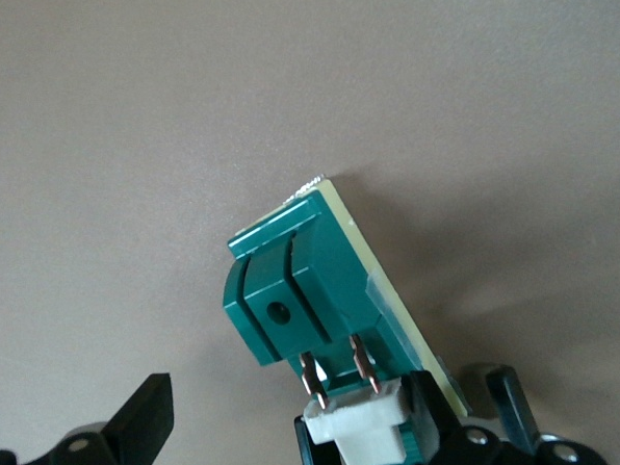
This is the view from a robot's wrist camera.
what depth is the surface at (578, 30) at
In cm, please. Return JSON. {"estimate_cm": 12}
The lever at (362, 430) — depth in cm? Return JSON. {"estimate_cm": 14}
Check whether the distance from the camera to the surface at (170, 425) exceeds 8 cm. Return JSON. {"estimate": true}
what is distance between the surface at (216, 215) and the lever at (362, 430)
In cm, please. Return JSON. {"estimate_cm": 11}
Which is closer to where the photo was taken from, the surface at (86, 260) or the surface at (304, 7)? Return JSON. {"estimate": "surface at (304, 7)"}
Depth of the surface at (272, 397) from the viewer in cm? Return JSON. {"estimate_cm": 21}
